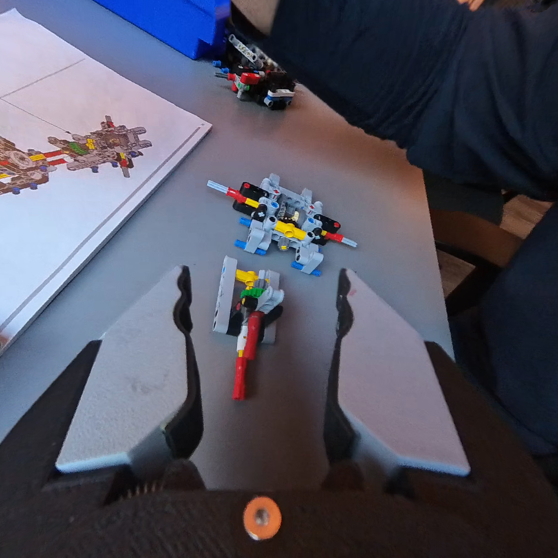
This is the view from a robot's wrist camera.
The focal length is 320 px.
Which is nearer to us in this shot, the surface at (x=11, y=40) or the surface at (x=134, y=372)?
=> surface at (x=134, y=372)
Distance of the surface at (x=11, y=40) relative to the surface at (x=504, y=218)? Use inches.
=> 103.9
What's the length of the vector from the surface at (x=476, y=140) to the surface at (x=551, y=37)? Use inches.
=> 2.9
how about the surface at (x=504, y=218), is it farther than 200 in from the camera
=> no
What margin of depth does the surface at (x=476, y=140) have over the surface at (x=103, y=134)? Use inches.
=> 1.8
If you measured straight from the surface at (x=134, y=372) to the surface at (x=228, y=393) with a ruler, what would you get? Use inches.
=> 4.2
What distance separates the surface at (x=228, y=393) from the camera? Use inches.
=> 6.9
